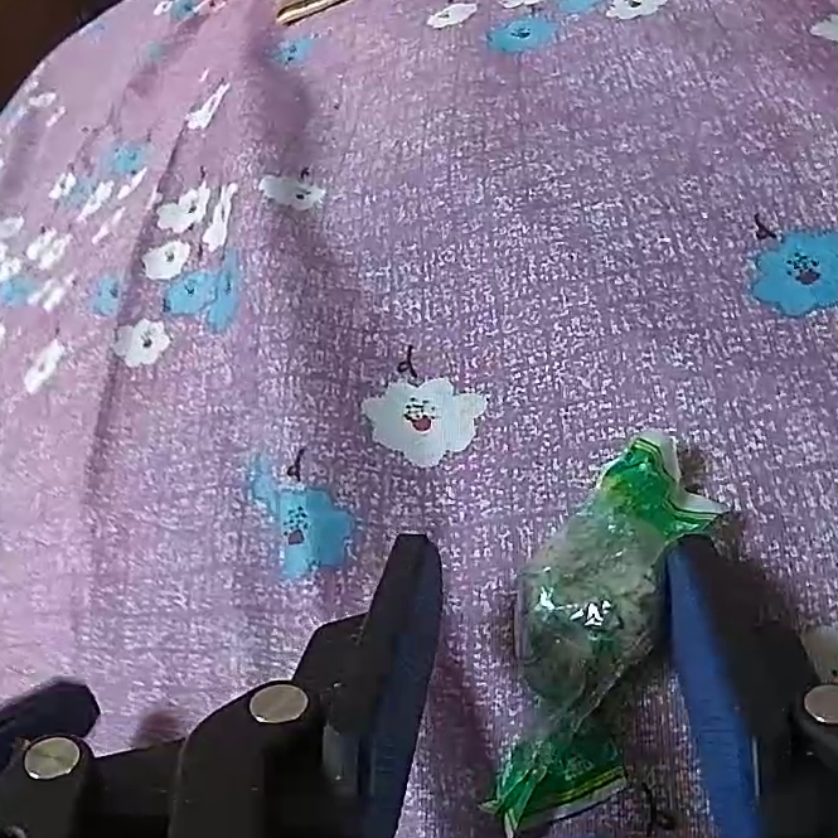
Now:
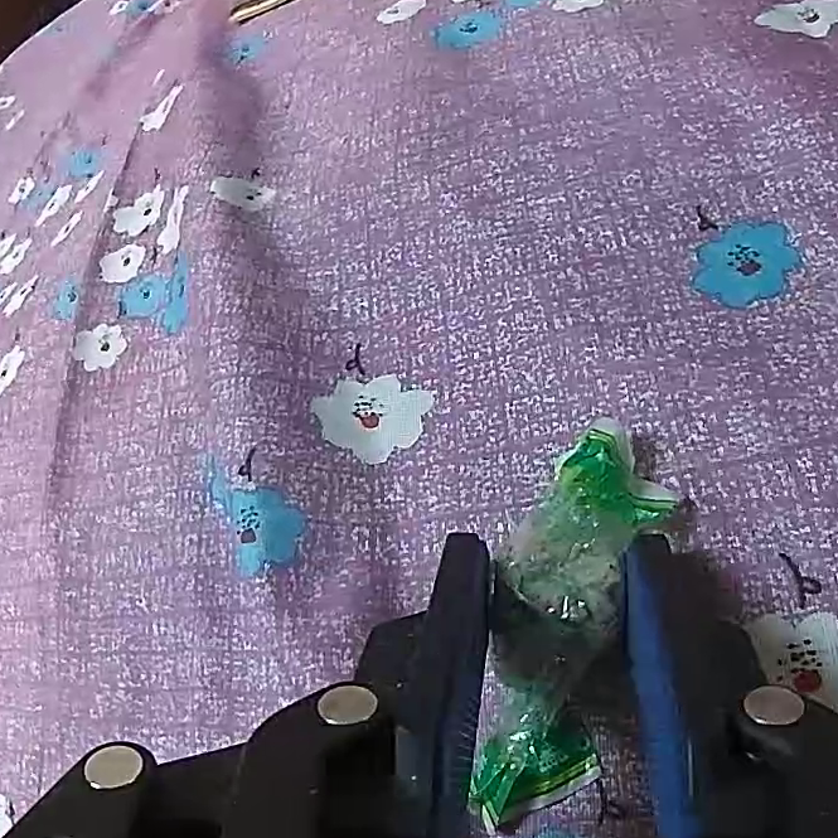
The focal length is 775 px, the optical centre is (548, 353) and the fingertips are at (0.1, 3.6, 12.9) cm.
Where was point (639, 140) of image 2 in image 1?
[696, 147]
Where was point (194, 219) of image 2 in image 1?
[243, 217]
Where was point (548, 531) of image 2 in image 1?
[583, 539]
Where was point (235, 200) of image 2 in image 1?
[284, 199]
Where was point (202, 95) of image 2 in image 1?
[249, 94]
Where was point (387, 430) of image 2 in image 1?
[439, 433]
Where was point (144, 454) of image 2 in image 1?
[185, 451]
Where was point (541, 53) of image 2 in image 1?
[595, 58]
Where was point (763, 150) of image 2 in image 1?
[821, 160]
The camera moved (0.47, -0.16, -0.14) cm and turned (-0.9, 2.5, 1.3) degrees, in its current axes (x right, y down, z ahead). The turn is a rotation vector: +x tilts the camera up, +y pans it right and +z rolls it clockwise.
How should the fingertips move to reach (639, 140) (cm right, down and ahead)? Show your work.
Match in image 1: (696, 147)
Lens distortion: too large to triangulate
Depth by eye ≈ 18.7 cm
Right of the camera ≈ 2.3 cm
Down from the camera ≈ -5.3 cm
From the fingertips = (right, down, depth) − fingertips = (2.3, -5.3, 18.7) − (0.1, 3.6, 12.9) = (2.2, -8.9, 5.8) cm
Would closing now pinch that exact spot? no
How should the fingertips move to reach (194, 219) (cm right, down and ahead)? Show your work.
Match in image 1: (243, 217)
Lens distortion: too large to triangulate
Depth by eye ≈ 23.0 cm
Right of the camera ≈ -11.5 cm
Down from the camera ≈ -4.3 cm
From the fingertips = (right, down, depth) − fingertips = (-11.5, -4.3, 23.0) − (0.1, 3.6, 12.9) = (-11.6, -7.9, 10.1) cm
Would closing now pinch that exact spot? no
